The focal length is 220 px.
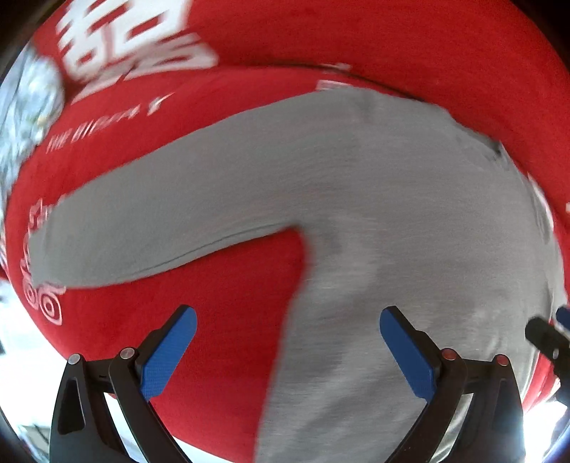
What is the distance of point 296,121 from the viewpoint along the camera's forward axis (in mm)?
187

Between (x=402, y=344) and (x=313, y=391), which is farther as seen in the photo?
(x=313, y=391)

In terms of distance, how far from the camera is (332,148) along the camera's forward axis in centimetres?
18.1

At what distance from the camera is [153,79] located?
0.742ft

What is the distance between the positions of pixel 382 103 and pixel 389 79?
0.075 meters

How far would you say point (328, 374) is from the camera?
13.6 cm

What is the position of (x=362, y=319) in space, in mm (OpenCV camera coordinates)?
(55, 54, 142)

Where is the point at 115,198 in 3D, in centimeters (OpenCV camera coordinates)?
(-17.8, -4.7, 17.8)

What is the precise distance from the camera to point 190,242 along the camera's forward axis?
16.5 centimetres

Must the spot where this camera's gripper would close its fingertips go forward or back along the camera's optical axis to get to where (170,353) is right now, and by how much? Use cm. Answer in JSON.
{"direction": "back", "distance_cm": 5.3}

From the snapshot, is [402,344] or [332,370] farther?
[332,370]

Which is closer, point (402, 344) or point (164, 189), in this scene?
point (402, 344)

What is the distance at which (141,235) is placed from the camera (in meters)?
0.168

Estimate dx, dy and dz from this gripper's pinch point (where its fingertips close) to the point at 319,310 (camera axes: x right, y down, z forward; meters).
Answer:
(0.024, 0.013, 0.017)

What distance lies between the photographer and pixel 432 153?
0.178 metres

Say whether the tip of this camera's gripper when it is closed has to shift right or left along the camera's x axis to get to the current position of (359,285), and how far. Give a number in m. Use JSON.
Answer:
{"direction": "right", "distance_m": 0.053}

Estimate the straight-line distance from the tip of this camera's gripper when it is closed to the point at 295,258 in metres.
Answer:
0.044

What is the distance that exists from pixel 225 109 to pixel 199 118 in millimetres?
32

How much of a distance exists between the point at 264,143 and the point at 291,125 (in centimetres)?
3.2

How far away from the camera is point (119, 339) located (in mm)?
159

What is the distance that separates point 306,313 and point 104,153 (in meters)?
0.313

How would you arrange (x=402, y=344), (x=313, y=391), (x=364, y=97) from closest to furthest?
(x=402, y=344) < (x=313, y=391) < (x=364, y=97)

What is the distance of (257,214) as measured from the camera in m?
0.169

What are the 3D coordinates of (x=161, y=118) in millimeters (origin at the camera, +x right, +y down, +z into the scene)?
(-152, -154, 210)

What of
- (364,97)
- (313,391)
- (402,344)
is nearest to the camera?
(402,344)

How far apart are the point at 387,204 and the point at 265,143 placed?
117 mm

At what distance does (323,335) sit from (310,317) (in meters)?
0.016
